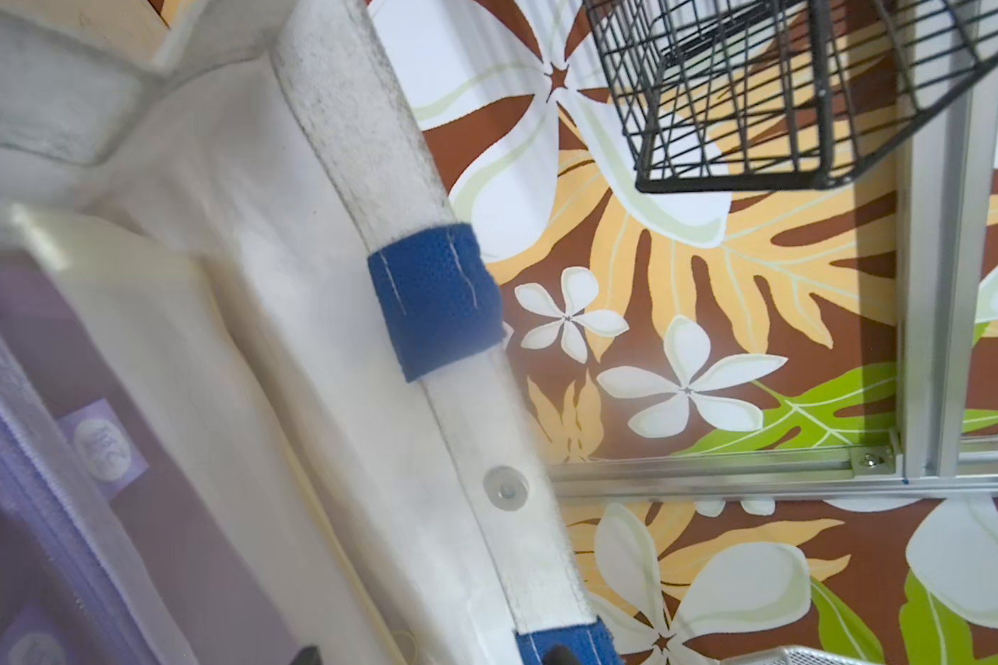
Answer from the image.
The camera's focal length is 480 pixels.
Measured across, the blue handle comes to 0.035 meters.
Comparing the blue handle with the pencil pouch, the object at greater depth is the blue handle.
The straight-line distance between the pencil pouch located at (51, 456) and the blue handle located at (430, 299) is 0.096 meters.
